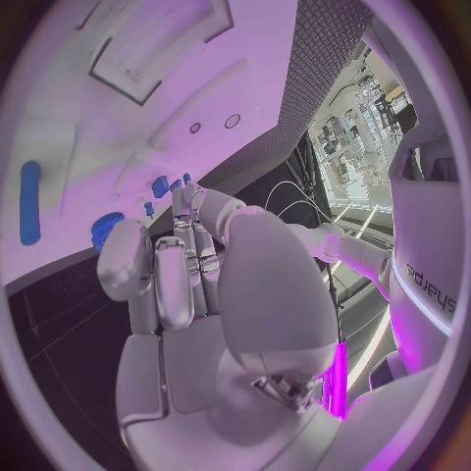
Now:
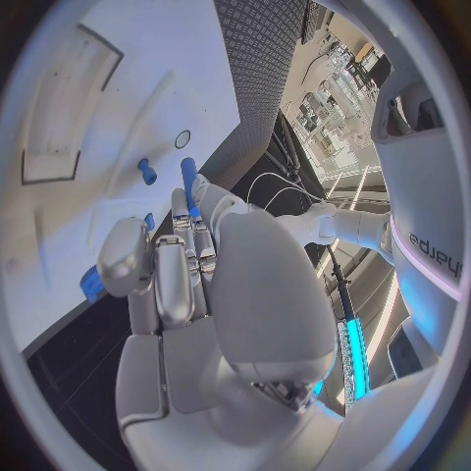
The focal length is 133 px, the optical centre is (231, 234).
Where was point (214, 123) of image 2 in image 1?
[258, 117]
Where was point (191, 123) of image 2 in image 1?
[244, 109]
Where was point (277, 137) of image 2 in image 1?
[298, 150]
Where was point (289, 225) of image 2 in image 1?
[300, 234]
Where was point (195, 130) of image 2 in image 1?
[244, 117]
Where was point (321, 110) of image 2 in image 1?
[342, 137]
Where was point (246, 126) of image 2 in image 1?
[280, 129]
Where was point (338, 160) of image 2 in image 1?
[350, 190]
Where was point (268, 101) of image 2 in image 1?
[304, 112]
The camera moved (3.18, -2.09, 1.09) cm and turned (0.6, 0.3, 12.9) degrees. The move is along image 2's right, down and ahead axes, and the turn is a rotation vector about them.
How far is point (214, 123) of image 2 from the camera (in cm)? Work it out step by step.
In image 1: (258, 117)
Lens distortion: too large to triangulate
Depth by eye ≈ 15.9 cm
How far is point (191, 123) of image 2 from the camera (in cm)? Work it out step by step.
In image 1: (244, 109)
Lens distortion: too large to triangulate
Depth by eye ≈ 12.7 cm
